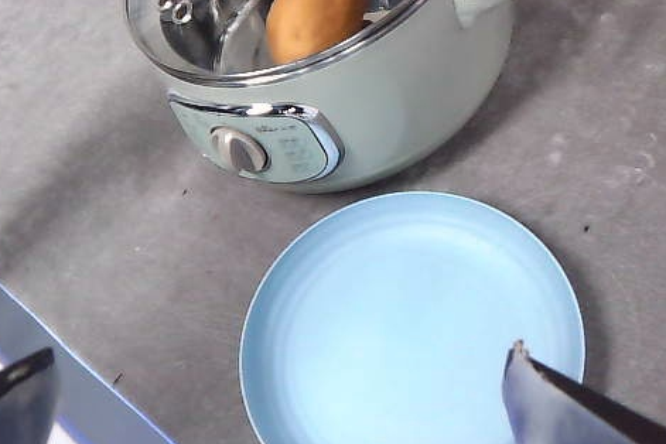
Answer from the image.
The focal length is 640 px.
Question: Compared with the jaws, is the potato seen at (316,4) on the left or the right? Don't guess: give 'unknown' if it isn't shown.
Answer: right

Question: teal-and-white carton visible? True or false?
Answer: false

